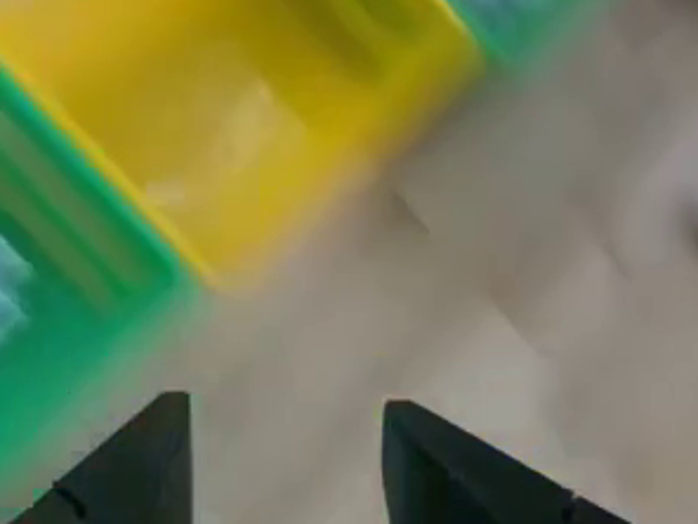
1. Tell me how far into the scene the surface at (168, 8) sits, measured from the camera. Give it in centimeters. Number only.
31
2. Which one is closer to the lens, the surface at (265, 435) or the surface at (578, 159), in this image?
surface at (265, 435)
3. What distance is there between the surface at (265, 435) and the surface at (262, 46) in centimeters? Number only.
16
4. Would you say the surface at (510, 400) or the surface at (234, 456) is farther from the camera?
surface at (510, 400)
5. How far does the surface at (203, 241) lie from the point of view of this shot in centimeters? Number only.
28
6. The surface at (262, 46) — depth in centimeters? Number only.
33
7. If I drew a straight line from the surface at (234, 456) to the surface at (168, 8), how long would it be in centimeters? Number only.
18
